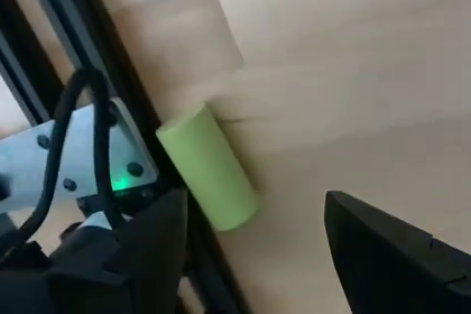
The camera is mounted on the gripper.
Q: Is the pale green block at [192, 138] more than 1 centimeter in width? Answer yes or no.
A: Yes
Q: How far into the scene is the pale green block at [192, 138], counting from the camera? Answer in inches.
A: The pale green block at [192, 138] lies at roughly 7 inches from the camera.
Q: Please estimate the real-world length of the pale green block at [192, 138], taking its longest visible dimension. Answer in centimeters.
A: The span of the pale green block at [192, 138] along its longest direction is 6 centimeters.
